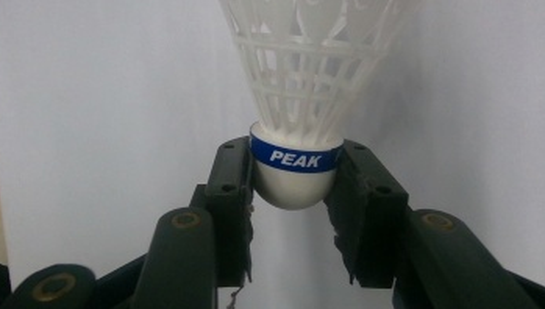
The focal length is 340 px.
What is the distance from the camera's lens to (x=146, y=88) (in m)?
0.153

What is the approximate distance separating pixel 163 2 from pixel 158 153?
2.71 inches

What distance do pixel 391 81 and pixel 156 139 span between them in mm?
110

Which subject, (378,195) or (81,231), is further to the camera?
(81,231)

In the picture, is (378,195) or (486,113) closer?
(378,195)

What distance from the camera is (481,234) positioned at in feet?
0.535

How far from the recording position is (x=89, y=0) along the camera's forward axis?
0.487 feet

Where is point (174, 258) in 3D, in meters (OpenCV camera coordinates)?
(-0.017, 0.018, 0.057)

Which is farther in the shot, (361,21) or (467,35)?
(467,35)

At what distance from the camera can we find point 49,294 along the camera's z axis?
0.168 ft

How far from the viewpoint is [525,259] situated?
0.540 feet

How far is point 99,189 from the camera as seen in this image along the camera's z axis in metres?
0.156

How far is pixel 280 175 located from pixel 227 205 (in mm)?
14

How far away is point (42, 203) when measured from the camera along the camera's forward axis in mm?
155

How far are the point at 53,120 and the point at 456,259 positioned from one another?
166 mm

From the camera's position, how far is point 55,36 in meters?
0.149

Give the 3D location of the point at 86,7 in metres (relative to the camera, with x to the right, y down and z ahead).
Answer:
(-0.085, -0.067, 0.149)
